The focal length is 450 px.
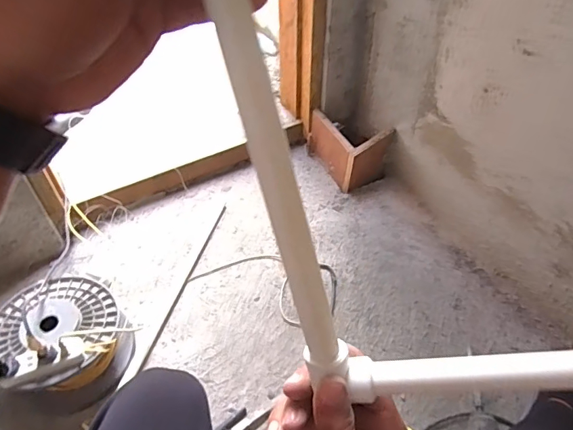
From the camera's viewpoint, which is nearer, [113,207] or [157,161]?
[113,207]

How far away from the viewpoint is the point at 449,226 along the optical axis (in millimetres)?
1245

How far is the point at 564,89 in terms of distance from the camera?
83.9 cm

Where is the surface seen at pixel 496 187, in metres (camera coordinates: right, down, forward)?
(0.495, -0.065, 1.060)

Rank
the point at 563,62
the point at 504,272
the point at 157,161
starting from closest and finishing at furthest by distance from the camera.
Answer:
the point at 563,62 → the point at 504,272 → the point at 157,161

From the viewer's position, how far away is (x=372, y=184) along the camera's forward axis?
1382 millimetres

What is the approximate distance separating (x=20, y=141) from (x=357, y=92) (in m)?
1.32

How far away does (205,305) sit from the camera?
108.1 centimetres

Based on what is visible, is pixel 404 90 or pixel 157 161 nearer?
pixel 404 90

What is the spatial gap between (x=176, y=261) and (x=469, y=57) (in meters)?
0.86

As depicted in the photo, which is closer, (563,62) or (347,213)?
(563,62)

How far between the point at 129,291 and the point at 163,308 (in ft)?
0.34

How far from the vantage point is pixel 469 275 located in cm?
114.9

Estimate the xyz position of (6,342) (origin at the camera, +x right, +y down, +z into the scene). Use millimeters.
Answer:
(-555, 252, 889)

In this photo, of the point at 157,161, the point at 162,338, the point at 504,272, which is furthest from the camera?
the point at 157,161

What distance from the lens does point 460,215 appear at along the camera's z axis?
1198mm

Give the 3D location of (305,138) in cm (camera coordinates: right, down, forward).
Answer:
(6.2, -24.9, 145.2)

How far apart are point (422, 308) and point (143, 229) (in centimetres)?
77.1

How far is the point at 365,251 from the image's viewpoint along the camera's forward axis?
1.20 meters

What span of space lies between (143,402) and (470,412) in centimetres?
66.9

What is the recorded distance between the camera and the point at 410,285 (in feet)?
3.65

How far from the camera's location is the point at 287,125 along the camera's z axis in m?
1.47

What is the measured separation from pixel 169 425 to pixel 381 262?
2.497 feet
